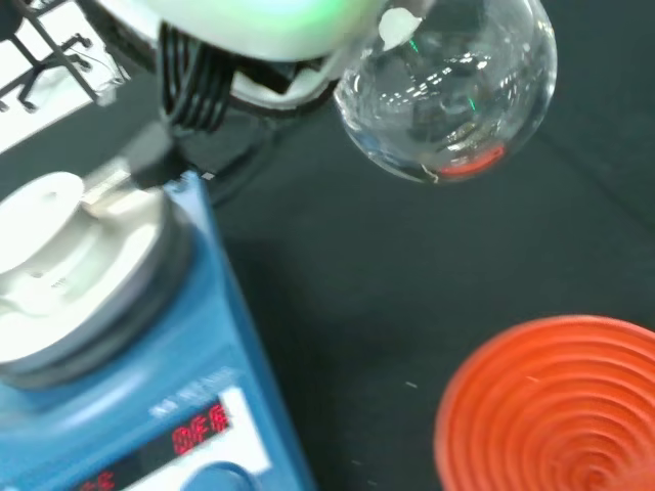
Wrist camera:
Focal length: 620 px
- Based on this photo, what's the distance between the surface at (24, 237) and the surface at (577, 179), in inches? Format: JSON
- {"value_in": 12.2}
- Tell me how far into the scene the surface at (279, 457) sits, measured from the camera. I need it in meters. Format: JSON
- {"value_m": 0.271}
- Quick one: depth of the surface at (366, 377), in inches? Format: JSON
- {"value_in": 13.1}
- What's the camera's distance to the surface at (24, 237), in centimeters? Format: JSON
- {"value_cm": 33.3}
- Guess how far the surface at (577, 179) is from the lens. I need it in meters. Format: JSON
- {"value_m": 0.367}
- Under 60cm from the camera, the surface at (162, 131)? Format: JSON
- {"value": true}
